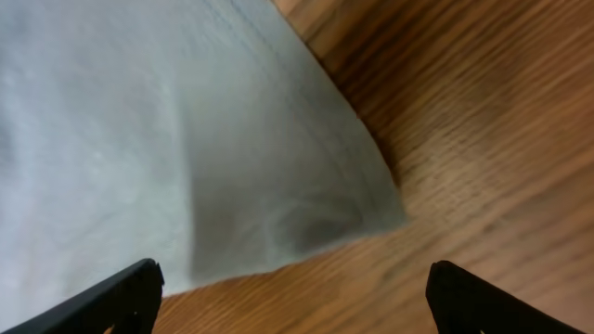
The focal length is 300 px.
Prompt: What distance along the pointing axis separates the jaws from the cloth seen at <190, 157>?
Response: Around 3.7 cm.

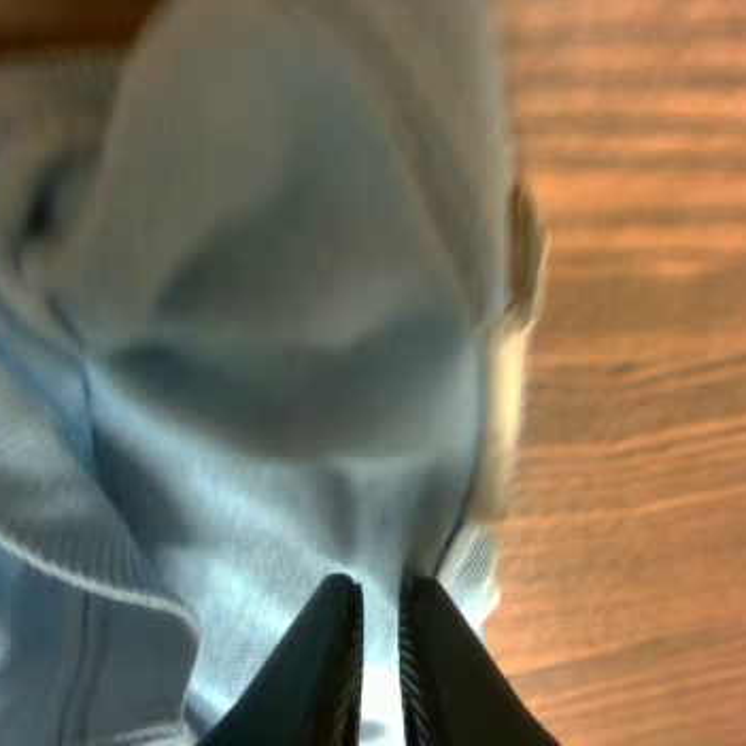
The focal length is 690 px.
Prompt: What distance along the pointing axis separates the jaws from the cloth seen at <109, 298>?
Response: Around 2.7 cm.

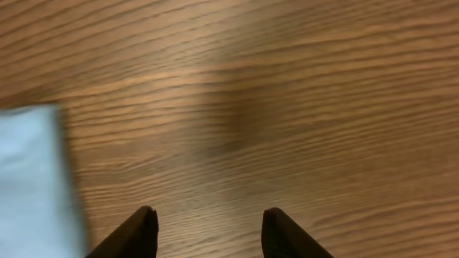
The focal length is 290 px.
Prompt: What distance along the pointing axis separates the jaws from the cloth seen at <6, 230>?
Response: Around 13.8 cm.

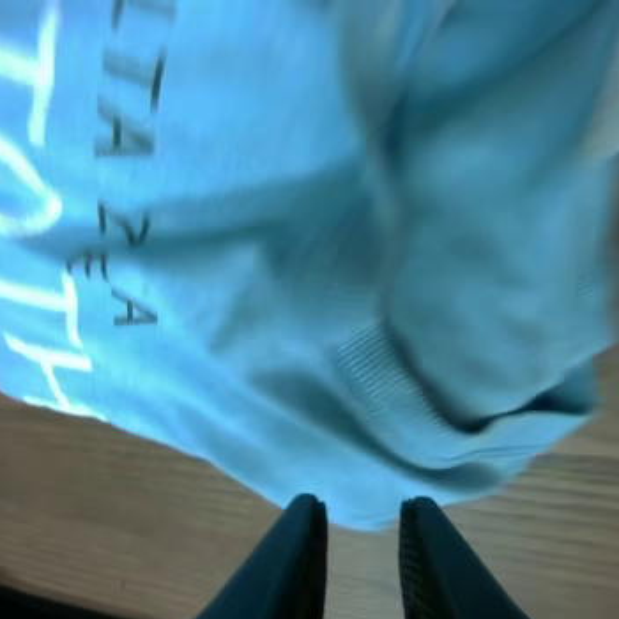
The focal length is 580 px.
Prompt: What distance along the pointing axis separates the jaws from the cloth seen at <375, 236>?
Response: Around 9.1 cm.

